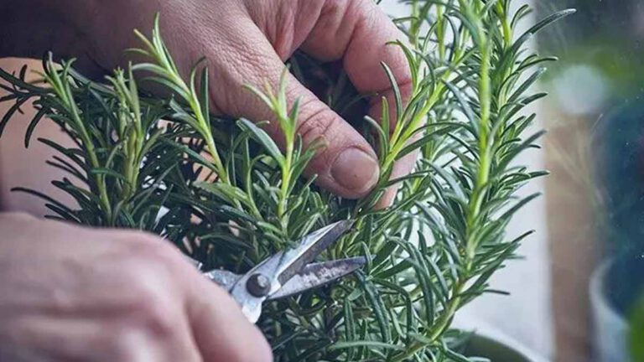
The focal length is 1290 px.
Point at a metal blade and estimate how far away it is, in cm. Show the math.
Position in the image: (319, 276)
Edge pixels: (268, 297), (364, 258)
Size in pixels = sqrt((364 - 268)**2 + (297 - 258)**2) = 104 px
Real size ~ 3.4 cm
Distance = focal length * real size / size in pixels = 1290 * 3.4 / 104 = 42.2 cm
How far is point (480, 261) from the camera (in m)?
0.422
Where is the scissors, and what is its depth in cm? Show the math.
Position in the image: (288, 271)
Edge pixels: (231, 294), (363, 257)
Size in pixels = sqrt((363 - 231)**2 + (294 - 257)**2) = 137 px
Real size ~ 4.4 cm
Distance = focal length * real size / size in pixels = 1290 * 4.4 / 137 = 41.4 cm
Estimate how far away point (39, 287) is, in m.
0.333
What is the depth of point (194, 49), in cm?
44.6
